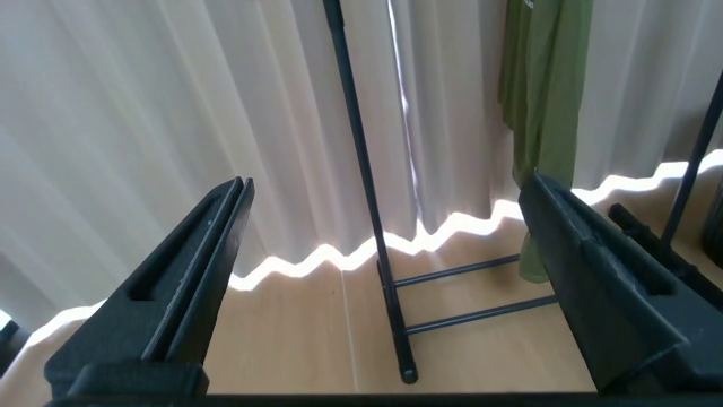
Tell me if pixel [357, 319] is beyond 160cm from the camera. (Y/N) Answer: N
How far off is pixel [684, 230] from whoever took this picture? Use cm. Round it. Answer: approx. 110cm
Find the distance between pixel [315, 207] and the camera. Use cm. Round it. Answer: approx. 110cm
